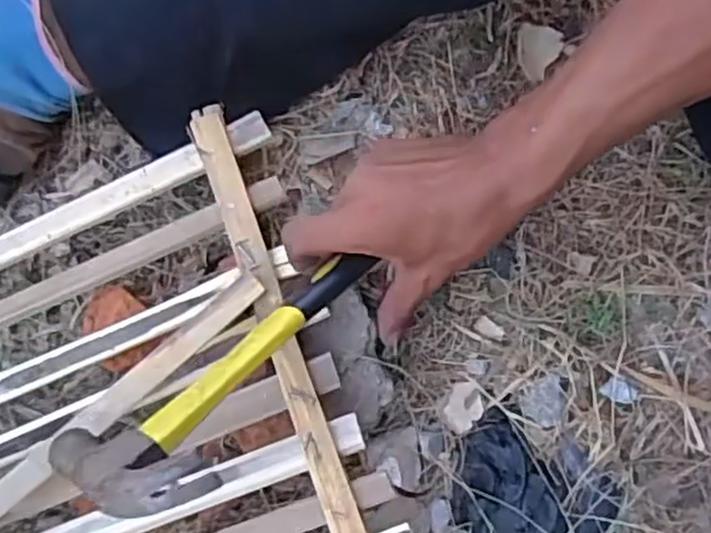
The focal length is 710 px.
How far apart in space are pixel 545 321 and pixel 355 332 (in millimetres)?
117

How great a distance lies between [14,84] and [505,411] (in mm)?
358

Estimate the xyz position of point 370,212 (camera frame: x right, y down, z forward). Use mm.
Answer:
(8, -27, 364)

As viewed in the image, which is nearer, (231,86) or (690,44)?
(690,44)

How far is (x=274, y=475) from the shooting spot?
39.7cm

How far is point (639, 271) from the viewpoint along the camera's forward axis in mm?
434

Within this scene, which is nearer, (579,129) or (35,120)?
(579,129)

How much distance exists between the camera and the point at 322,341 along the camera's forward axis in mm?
425

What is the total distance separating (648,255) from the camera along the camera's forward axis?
435 millimetres

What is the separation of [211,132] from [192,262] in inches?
3.35

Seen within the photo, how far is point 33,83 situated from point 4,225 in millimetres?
104

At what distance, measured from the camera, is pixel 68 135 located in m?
0.49

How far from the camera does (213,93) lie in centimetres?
45.3

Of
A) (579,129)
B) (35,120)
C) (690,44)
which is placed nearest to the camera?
(690,44)

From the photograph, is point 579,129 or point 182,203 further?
point 182,203

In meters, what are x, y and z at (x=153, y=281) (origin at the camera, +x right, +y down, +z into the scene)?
(-0.131, 0.010, 0.468)

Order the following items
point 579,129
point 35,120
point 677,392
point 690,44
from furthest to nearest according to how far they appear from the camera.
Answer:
point 35,120, point 677,392, point 579,129, point 690,44

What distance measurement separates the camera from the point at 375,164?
379 mm

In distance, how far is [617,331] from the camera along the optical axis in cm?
42.8

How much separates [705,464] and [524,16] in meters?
0.30

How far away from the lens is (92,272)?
1.438 feet

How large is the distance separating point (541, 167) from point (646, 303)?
0.14 metres

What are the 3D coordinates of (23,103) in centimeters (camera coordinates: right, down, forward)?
(-20.3, -9.9, 45.0)
